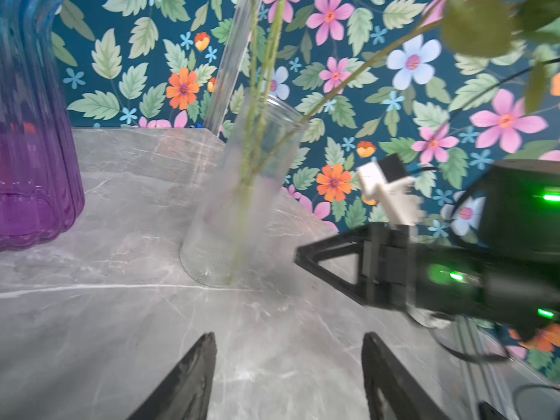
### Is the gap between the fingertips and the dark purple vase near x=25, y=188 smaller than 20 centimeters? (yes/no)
no

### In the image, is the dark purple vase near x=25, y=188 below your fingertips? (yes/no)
no

